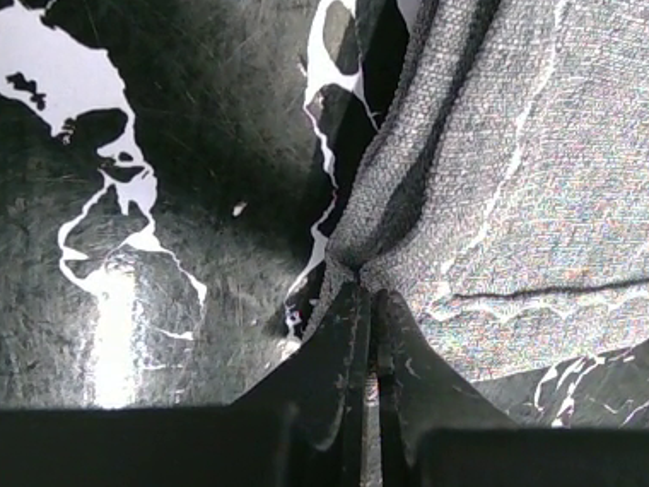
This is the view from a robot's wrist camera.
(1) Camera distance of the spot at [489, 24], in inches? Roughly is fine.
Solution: Estimated at 5 in.
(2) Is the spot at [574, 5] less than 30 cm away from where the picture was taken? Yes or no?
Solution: Yes.
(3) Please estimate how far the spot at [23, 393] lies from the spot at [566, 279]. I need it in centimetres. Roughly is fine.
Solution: Around 14 cm.
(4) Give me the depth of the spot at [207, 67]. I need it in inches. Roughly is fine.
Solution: 4 in.
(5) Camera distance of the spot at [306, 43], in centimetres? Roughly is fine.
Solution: 11 cm.
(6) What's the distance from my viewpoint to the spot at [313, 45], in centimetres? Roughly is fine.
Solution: 11 cm or so.
